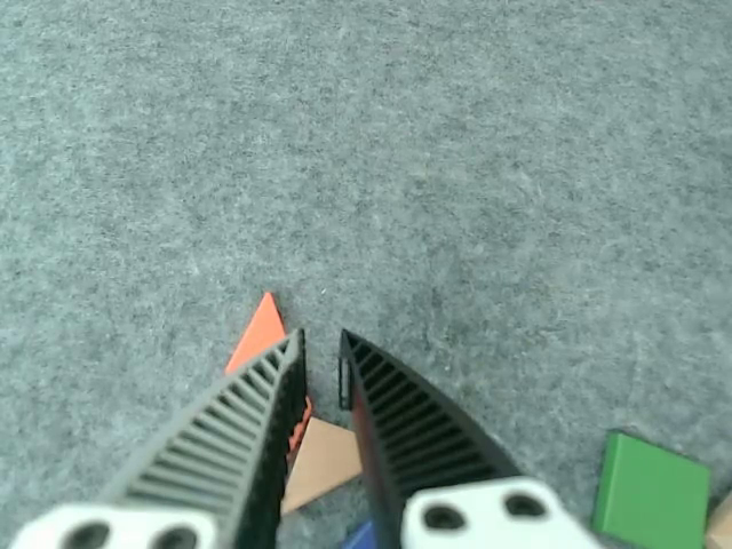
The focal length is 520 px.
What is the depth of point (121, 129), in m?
0.229
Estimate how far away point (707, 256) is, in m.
0.231
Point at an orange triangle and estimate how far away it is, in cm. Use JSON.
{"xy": [261, 332], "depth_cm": 19.0}
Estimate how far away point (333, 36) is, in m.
0.262
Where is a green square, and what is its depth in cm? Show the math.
Position in the image: (650, 498)
Opposite edges: (599, 484), (707, 503)
Span in the image = √((707 − 599)² + (503 − 484)²) = 110 px
Actual span ≈ 3.8 cm
Distance from the camera = focal length × actual span ÷ span in the image = 520 × 3.8 ÷ 110 = 18.0 cm
